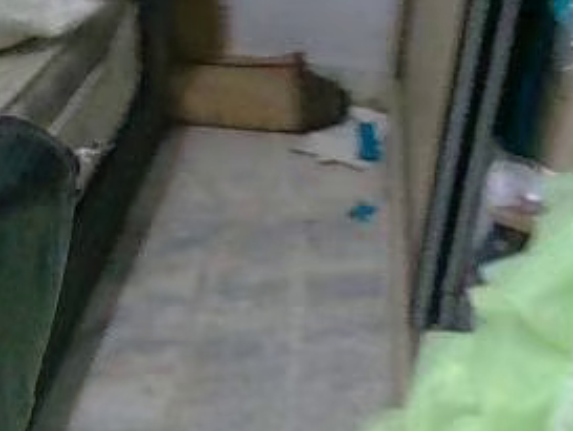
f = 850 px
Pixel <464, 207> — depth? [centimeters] It's 100.8 cm away.
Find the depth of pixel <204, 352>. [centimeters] About 116.0 cm from the camera.
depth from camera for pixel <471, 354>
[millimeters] About 711 mm from the camera.
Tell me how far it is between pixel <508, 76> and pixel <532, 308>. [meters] About 0.402 m apart.
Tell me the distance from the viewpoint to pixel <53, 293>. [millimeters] Approximately 97 mm.
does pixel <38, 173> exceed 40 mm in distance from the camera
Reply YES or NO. YES
